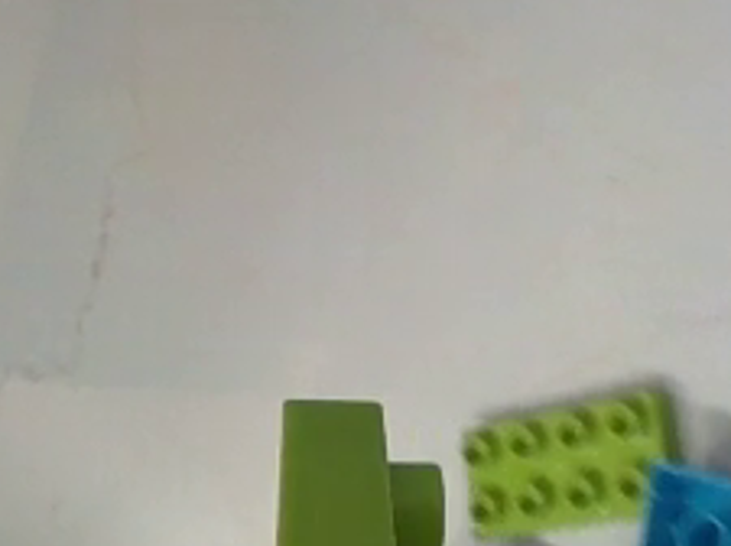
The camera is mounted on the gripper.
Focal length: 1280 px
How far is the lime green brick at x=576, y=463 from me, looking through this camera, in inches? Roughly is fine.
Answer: 14 in
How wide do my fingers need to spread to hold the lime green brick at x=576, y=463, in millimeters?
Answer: 30 mm
